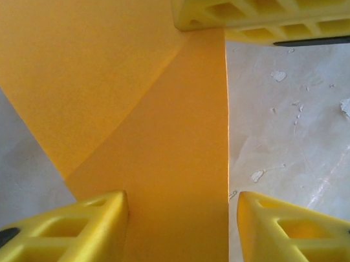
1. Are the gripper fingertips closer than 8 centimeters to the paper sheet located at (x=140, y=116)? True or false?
true
